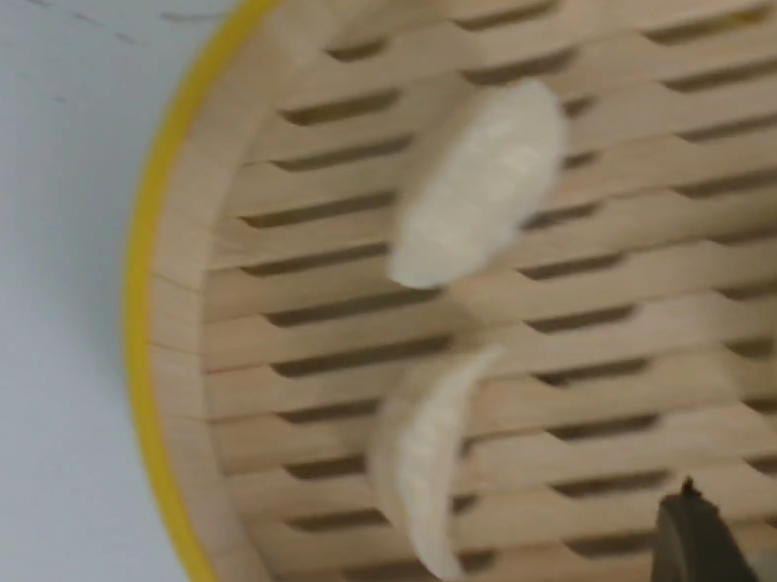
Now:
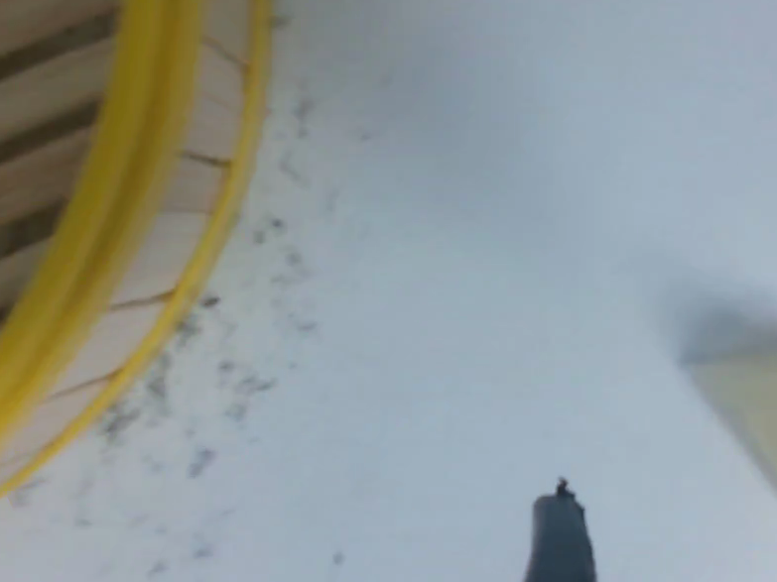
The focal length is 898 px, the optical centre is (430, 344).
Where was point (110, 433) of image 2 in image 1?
out of view
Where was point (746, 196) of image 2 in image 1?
out of view
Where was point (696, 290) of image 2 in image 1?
out of view
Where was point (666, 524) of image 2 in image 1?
out of view
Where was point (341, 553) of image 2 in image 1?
out of view
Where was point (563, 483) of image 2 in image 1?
out of view
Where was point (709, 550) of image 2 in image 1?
out of view
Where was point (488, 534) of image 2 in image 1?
out of view
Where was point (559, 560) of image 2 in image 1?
on the gripper
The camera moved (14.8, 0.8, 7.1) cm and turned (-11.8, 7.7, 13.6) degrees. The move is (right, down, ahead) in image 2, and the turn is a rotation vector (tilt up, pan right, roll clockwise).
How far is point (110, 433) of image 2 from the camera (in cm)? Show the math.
Same point in image 1: out of view, so can't triangulate
Depth ~ 19.7 cm
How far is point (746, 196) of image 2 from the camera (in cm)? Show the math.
Same point in image 1: out of view, so can't triangulate
Depth ~ 18.7 cm
